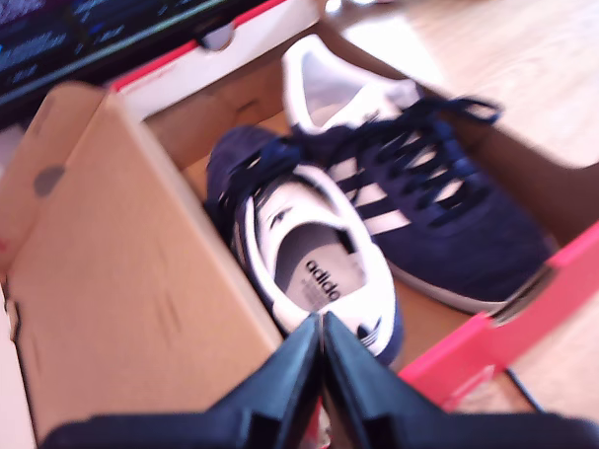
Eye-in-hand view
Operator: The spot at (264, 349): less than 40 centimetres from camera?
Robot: Yes.
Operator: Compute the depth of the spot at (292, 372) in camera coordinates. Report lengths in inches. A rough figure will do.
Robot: 4 inches.
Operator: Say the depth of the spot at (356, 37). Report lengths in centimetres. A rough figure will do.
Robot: 57 centimetres.
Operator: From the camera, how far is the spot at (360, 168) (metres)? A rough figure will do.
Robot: 0.34 metres.
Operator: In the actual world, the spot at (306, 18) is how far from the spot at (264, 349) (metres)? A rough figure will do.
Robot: 0.34 metres.
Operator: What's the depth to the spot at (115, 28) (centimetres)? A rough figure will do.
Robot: 39 centimetres.
